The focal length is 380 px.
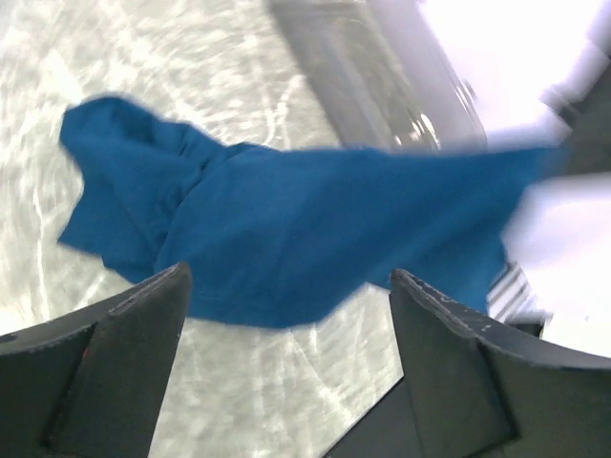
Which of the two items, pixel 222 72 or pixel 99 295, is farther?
pixel 222 72

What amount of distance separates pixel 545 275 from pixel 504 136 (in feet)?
0.967

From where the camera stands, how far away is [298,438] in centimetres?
42.2

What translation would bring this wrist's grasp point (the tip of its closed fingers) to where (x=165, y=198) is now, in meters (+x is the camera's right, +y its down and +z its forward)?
(-0.133, -0.050, 0.224)

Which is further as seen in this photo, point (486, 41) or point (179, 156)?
point (486, 41)

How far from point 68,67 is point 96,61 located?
0.106 feet

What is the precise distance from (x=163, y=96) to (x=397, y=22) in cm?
57.5

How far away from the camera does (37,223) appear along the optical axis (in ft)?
1.140

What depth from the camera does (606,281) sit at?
682mm

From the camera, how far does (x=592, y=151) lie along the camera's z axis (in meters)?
0.180

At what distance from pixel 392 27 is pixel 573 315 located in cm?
70.7

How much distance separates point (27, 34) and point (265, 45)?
1.027 ft

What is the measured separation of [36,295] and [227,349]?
0.188 metres

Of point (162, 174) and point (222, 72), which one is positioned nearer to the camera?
point (162, 174)

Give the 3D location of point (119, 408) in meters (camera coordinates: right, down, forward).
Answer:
(-0.047, 0.045, 0.094)

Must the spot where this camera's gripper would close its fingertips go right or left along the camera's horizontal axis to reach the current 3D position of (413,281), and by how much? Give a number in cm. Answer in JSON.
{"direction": "right", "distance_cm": 4.3}

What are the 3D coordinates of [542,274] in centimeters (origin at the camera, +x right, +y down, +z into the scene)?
(49.0, 8.8, 76.0)

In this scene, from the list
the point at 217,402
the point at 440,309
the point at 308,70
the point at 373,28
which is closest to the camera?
the point at 440,309

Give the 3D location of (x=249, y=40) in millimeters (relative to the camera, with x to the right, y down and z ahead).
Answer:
(-83, -292, 567)

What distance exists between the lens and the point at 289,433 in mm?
418

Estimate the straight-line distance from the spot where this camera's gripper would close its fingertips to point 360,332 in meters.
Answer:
0.394

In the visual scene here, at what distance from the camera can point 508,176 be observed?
0.600 feet

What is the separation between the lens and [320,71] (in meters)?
0.635

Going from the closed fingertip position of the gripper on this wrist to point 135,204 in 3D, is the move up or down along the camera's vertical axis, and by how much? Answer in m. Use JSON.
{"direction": "up", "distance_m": 0.044}

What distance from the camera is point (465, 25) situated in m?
0.704

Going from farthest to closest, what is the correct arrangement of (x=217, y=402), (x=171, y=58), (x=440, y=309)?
(x=171, y=58) → (x=217, y=402) → (x=440, y=309)

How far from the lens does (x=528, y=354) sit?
0.225 feet
